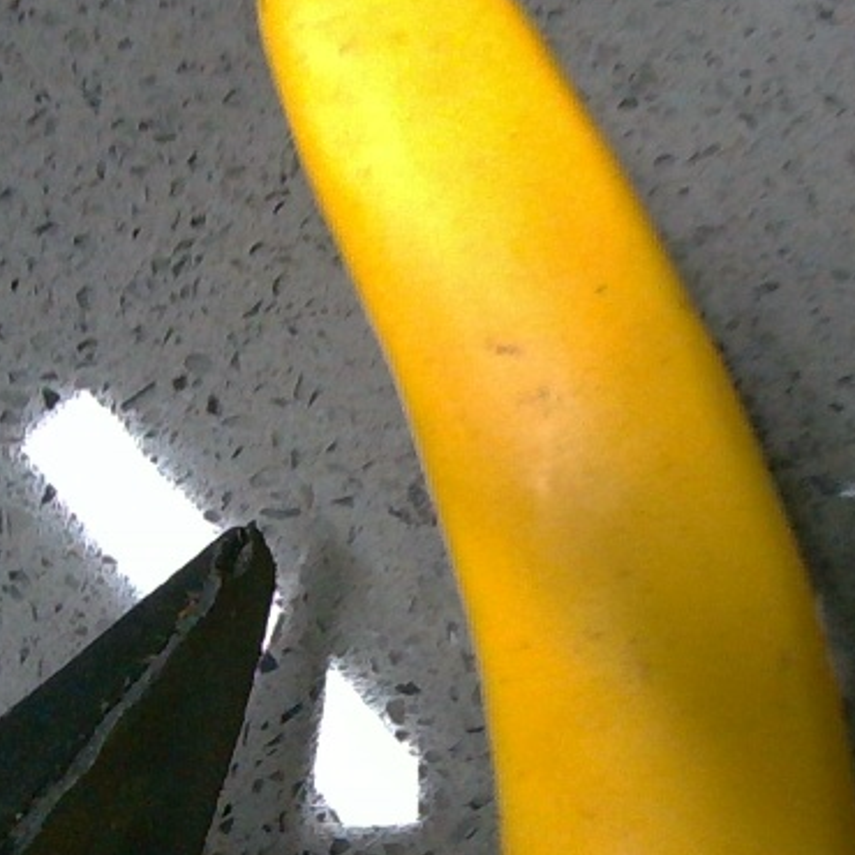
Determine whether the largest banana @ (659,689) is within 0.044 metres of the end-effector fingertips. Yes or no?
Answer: Yes.
